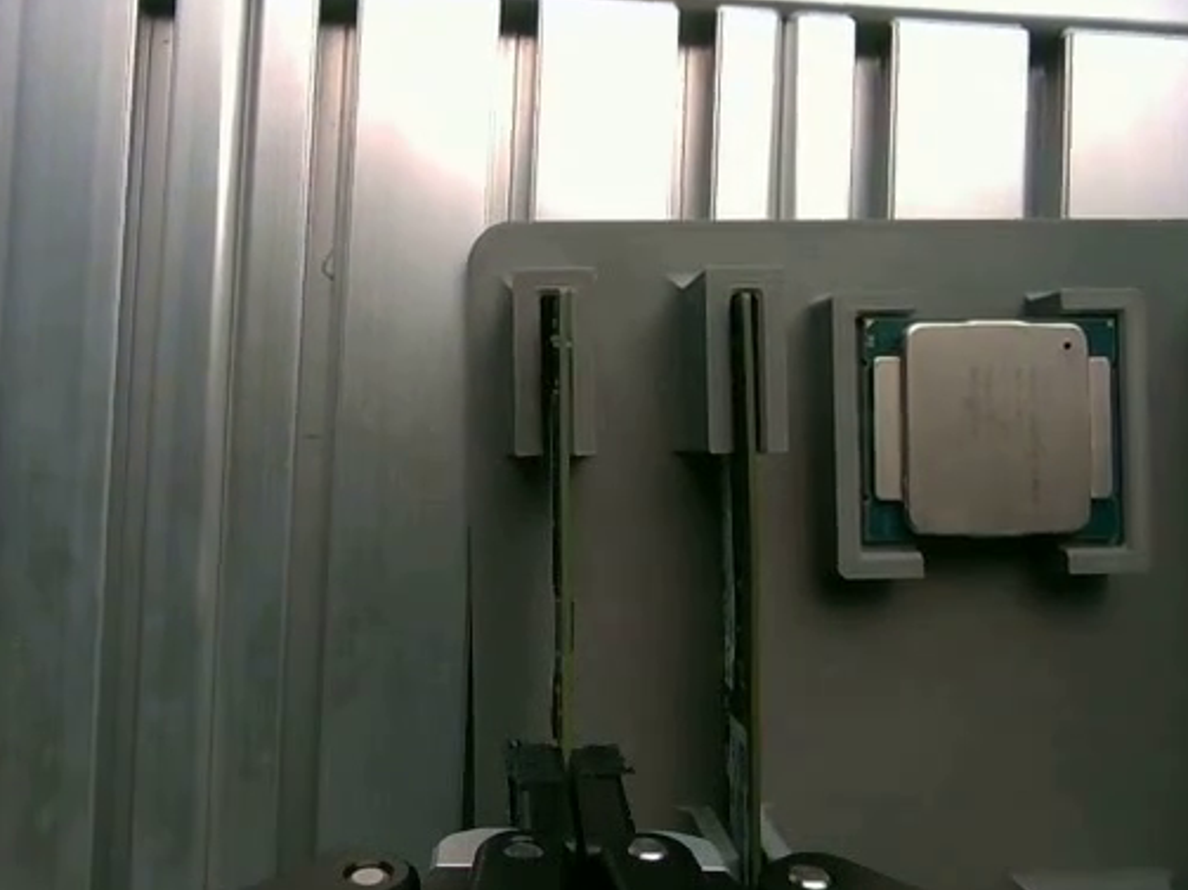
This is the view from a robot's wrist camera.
1. Across, is the slats at (594, 109) bigger than 1.8 in? True or false?
False.
2. The slats at (594, 109) length?
Around 1.9 in.
3. Based on this photo, what's the distance between the grey holder at (945, 744) and the processor lid at (995, 428)?
Around 2.7 in.
4. How far is the grey holder at (945, 744) from me, looking through this camera?
Around 7.6 in.
5. the depth at the slats at (594, 109)?
Around 8.1 in.
